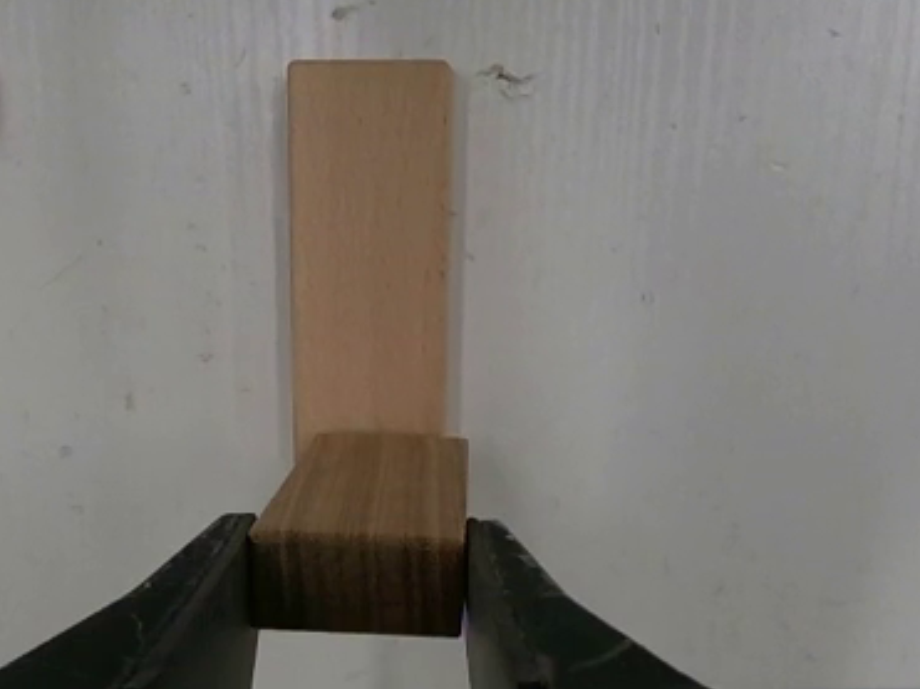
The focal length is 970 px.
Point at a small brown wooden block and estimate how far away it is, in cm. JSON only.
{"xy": [358, 544], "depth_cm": 13.6}
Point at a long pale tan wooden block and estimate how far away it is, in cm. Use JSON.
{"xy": [370, 122], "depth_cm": 17.7}
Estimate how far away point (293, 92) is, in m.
0.178
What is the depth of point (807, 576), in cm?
20.4
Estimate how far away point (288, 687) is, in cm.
22.7
